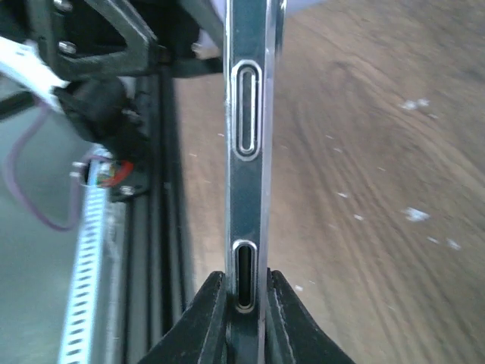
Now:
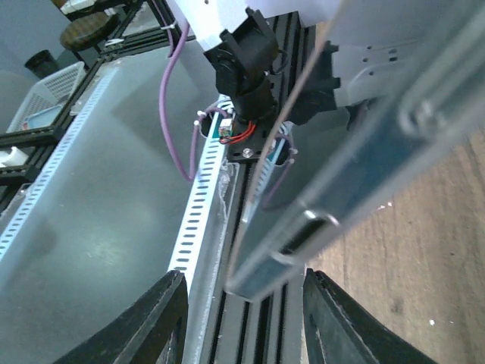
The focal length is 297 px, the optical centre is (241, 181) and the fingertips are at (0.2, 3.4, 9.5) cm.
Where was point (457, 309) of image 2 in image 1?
[314, 270]
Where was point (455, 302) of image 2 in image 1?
[313, 265]
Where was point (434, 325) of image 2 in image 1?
[302, 290]
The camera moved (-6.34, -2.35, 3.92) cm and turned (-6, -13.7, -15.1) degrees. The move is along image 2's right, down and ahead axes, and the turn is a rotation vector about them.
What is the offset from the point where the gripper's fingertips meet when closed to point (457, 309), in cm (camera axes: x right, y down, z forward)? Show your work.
Match in image 1: (314, 270)
Lens distortion: small
Corrected for the turn = (314, 270) rotated by (6, 13.7, 15.1) degrees = (367, 269)
Disparity in x = 367 - 457 = -90 px
Pixels from centre = 367 - 241 = 126 px
Depth = (focal length × move right - pixels from centre × move ahead) / disparity = (297 × (-6.34) - 126 × 3.92) / (-90) = (-1882.98 - 493.92) / (-90) = -2376.9 / (-90) = 26.4 cm
Right of the camera ≈ 19.5 cm
Down from the camera ≈ 11.4 cm
Offset = (right, down, depth) - fingertips = (19.5, 11.4, 26.4) - (0.2, 3.4, 9.5) = (19.3, 8.0, 16.9) cm
Between the fingers? no
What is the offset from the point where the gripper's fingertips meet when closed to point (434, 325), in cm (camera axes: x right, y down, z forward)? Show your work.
Match in image 1: (302, 290)
Lens distortion: small
Corrected for the turn = (302, 290) rotated by (6, 13.7, 15.1) degrees = (348, 284)
Disparity in x = 348 - 434 = -86 px
Pixels from centre = 348 - 241 = 107 px
Depth = (focal length × move right - pixels from centre × move ahead) / disparity = (297 × (-6.34) - 107 × 3.92) / (-86) = (-1882.98 - 419.44) / (-86) = -2302.42 / (-86) = 26.8 cm
Right of the camera ≈ 17.8 cm
Down from the camera ≈ 13.1 cm
Offset = (right, down, depth) - fingertips = (17.8, 13.1, 26.8) - (0.2, 3.4, 9.5) = (17.6, 9.7, 17.3) cm
Between the fingers? no
